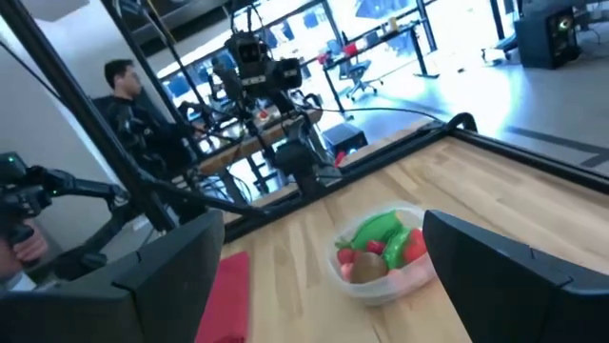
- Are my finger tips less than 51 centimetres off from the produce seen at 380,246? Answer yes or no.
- yes
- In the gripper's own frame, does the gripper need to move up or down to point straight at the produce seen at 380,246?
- down
